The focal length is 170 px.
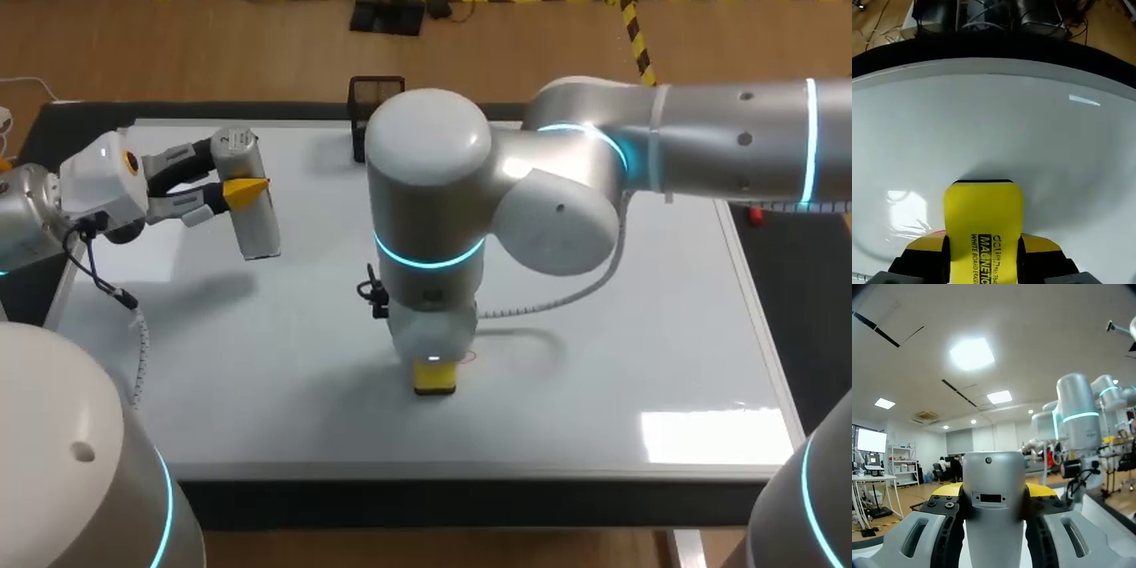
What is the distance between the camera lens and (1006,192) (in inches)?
3.52

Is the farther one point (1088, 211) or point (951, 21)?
point (951, 21)

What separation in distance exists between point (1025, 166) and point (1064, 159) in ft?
0.110

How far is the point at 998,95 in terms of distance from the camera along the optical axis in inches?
5.03

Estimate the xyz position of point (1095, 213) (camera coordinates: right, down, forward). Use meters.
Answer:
(0.097, 0.062, 0.125)

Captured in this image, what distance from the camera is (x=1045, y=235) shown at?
4.79 inches

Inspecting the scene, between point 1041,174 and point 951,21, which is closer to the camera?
point 1041,174

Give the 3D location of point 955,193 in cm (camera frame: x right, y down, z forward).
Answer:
(-2.1, 2.8, 8.8)

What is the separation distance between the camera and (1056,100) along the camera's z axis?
12.9cm

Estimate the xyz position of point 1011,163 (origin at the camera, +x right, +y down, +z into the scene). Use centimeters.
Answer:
(1.3, 1.6, 12.5)

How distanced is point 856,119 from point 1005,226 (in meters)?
0.164

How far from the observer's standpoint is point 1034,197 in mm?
124

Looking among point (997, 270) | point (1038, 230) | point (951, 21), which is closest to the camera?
point (997, 270)

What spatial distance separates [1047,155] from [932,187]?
94mm

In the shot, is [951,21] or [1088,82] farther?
[951,21]

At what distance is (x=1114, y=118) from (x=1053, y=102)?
6.9cm

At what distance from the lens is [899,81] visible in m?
0.126

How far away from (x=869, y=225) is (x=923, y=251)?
0.336 ft

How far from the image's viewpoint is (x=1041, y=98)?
12.9 cm

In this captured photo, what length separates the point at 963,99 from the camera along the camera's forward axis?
4.99 inches

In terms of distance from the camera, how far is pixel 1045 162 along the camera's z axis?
12.6 centimetres

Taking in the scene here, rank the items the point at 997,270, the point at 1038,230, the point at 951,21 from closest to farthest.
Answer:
1. the point at 997,270
2. the point at 1038,230
3. the point at 951,21

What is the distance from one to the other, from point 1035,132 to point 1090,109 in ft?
0.194
